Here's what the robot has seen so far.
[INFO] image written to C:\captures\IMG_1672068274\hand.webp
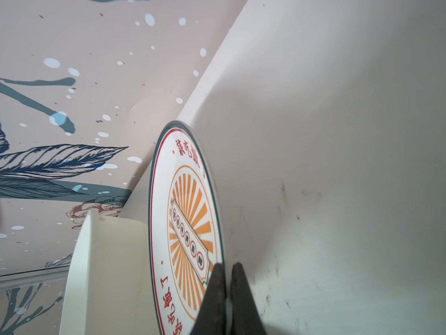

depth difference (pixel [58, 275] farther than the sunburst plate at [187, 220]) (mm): 618
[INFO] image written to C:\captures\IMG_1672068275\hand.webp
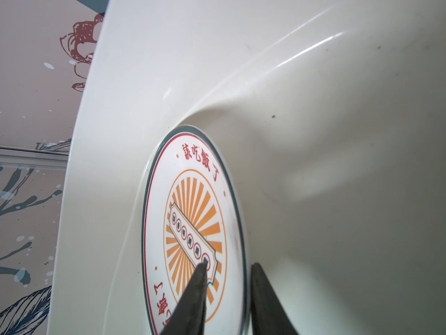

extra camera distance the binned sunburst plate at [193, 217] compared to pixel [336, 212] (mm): 71
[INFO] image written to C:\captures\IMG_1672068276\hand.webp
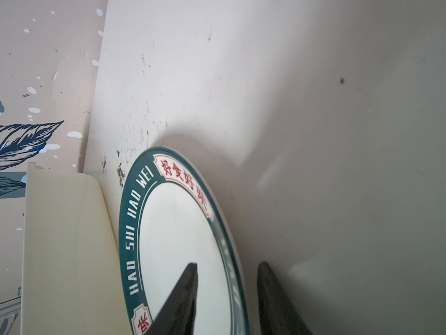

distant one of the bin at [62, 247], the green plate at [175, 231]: bin
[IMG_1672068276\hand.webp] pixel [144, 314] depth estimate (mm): 190
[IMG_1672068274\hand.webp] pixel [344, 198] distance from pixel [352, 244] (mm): 24
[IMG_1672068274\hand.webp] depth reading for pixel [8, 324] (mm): 666
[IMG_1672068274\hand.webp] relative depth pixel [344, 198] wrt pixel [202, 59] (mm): -149
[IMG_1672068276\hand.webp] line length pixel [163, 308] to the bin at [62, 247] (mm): 233
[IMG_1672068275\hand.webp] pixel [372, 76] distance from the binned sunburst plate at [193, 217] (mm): 140
